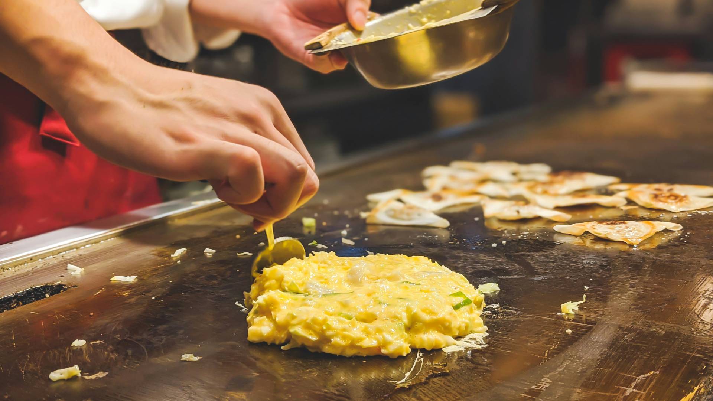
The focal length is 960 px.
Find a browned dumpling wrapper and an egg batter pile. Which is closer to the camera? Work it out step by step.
Browned dumpling wrapper: at (619, 229), depth ≈ 68.7 cm
Egg batter pile: at (363, 305), depth ≈ 54.4 cm
Comparison: 54.4 < 68.7
Closer: egg batter pile
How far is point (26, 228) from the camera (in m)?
0.74
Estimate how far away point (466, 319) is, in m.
0.54
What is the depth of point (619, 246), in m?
0.66
